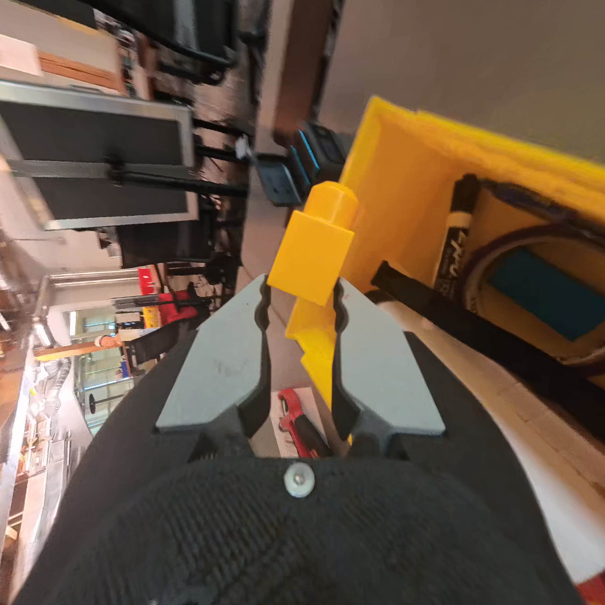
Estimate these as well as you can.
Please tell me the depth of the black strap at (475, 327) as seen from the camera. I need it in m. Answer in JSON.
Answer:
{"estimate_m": 0.176}
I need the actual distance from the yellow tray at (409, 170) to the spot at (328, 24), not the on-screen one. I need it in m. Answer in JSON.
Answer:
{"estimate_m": 0.253}
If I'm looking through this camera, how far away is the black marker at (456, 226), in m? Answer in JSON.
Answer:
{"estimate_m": 0.195}
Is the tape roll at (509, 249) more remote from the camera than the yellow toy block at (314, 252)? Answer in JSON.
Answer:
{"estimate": true}
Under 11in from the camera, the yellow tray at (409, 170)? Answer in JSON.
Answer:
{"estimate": true}
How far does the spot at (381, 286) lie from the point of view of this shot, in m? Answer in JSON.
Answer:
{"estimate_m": 0.249}
